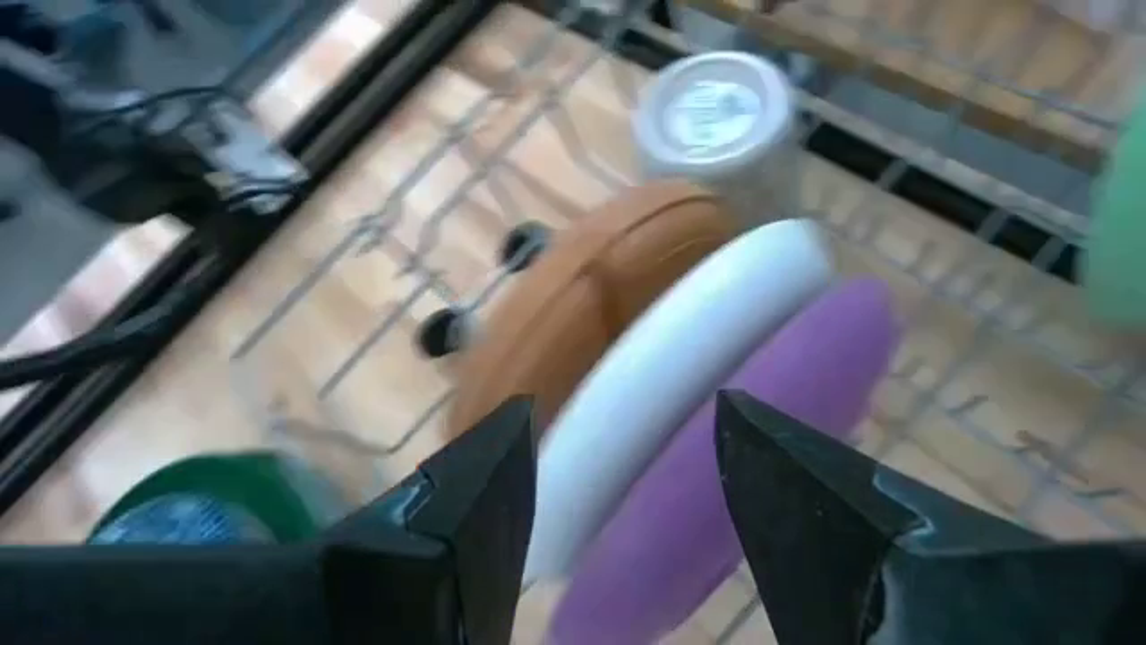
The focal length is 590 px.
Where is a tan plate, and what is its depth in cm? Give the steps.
Position in the image: (615, 260)
Opposite edges: (450, 433), (692, 186)
Span in pixels = √((692 − 450)² + (433 − 186)²) = 346 px
True span ≈ 14.1 cm
Depth = focal length × true span / span in pixels = 590 × 14.1 / 346 = 24.0 cm
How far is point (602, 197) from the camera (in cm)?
47.0
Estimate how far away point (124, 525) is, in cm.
43.2
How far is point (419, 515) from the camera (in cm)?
6.2
